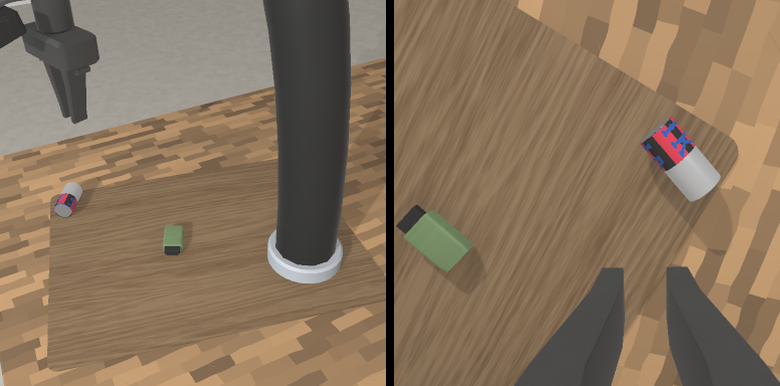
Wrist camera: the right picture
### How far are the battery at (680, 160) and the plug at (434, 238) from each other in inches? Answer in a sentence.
The direct distance between the battery at (680, 160) and the plug at (434, 238) works out to 6.8 inches.

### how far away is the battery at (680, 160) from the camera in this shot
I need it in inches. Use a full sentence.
The camera's distance to the battery at (680, 160) comes out to 9.3 inches.

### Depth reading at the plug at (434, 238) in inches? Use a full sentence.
The camera's distance to the plug at (434, 238) comes out to 11.1 inches.

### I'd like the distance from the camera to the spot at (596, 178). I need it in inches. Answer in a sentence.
Measured from the camera, the spot at (596, 178) is 10.7 inches away.

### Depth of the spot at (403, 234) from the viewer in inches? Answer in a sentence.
In this image, the depth of the spot at (403, 234) is roughly 11.8 inches.

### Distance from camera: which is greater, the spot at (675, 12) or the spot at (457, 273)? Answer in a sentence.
Ranking the spot at (675, 12) and the spot at (457, 273) by depth, the farther comes out as the spot at (457, 273).

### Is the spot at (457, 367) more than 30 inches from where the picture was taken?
no

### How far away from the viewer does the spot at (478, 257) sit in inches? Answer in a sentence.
The spot at (478, 257) lies at roughly 11.7 inches from the camera.

